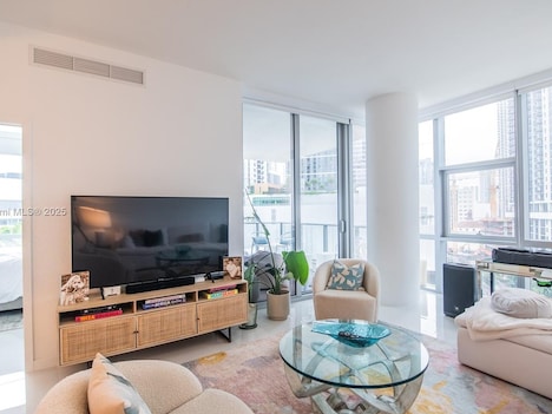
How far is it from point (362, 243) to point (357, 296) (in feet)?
6.95

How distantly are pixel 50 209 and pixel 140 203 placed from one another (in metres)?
0.74

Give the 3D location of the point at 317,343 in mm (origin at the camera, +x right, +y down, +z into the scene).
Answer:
(302, 969, 2117)

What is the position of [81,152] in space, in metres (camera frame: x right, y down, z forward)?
(-1.76, -0.49, 2.89)

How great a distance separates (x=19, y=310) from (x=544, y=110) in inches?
282

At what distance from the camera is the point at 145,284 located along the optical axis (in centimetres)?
287

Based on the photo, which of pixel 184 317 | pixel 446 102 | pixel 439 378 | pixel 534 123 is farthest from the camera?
pixel 446 102

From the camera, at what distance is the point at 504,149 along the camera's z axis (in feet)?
12.7

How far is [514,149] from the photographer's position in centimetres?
375

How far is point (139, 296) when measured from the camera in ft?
8.84

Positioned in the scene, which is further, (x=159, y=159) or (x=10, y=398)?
(x=159, y=159)

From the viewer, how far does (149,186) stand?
3.19 m

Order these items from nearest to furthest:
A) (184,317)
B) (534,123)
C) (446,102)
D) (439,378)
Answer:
(439,378), (184,317), (534,123), (446,102)

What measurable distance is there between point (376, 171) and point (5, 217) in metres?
5.75

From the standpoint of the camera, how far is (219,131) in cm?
360

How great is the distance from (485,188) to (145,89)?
14.6 feet

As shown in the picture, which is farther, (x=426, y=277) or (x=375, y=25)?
(x=426, y=277)

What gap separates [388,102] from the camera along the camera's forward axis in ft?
13.4

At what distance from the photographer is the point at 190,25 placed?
2.65m

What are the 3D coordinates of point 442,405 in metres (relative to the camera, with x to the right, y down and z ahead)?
(1.11, 1.32, 1.93)

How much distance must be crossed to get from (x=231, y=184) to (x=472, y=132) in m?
3.50

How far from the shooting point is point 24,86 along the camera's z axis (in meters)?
2.70

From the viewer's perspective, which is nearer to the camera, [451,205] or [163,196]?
[163,196]
